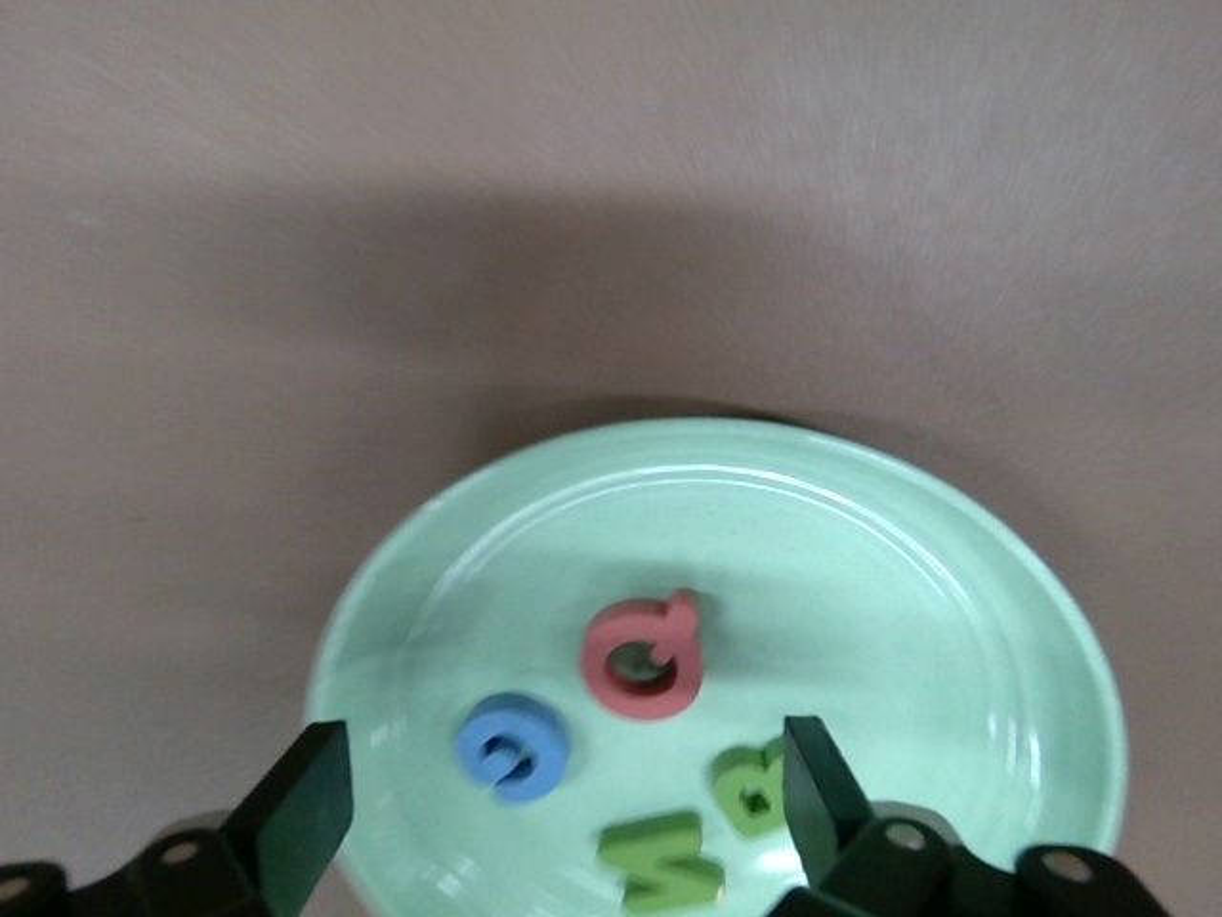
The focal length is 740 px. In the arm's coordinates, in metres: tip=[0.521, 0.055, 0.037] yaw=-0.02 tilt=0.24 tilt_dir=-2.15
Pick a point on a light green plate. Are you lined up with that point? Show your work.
Light green plate: pixel (875, 606)
Spot straight below the gripper: (587, 655)
Offset right in the image ≈ 0.073 m
Offset up in the image ≈ 0.014 m
Image right, in the arm's axes = (cos(yaw), sin(yaw)) = (cos(-0.02), sin(-0.02)) = (1.000, -0.020)
Image up, in the arm's axes = (-sin(yaw), cos(yaw)) = (0.020, 1.000)
Move = offset right × image right + offset up × image up = 0.073 × (1.000, -0.020) + 0.014 × (0.020, 1.000) = (0.073, 0.013) m
Target = tip + move = (0.521, 0.055) + (0.073, 0.013) = (0.594, 0.068) m
Length of the move = √(0.073² + 0.013²) = 0.074 m
Lined up (within 0.02 m)? 0.074 ≥ 0.02, so no
